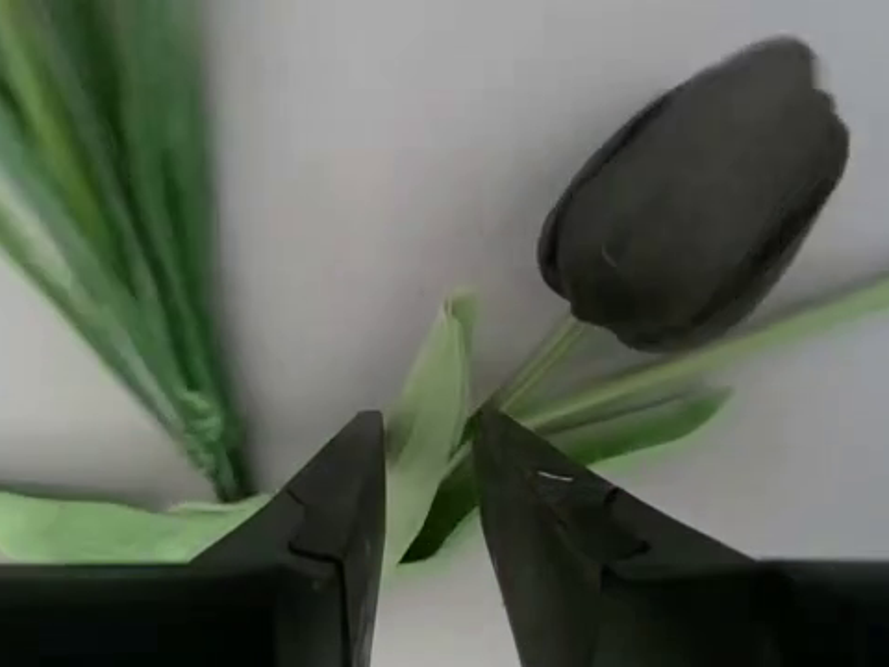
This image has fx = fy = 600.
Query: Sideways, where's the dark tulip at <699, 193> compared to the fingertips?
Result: right: 0.034 m
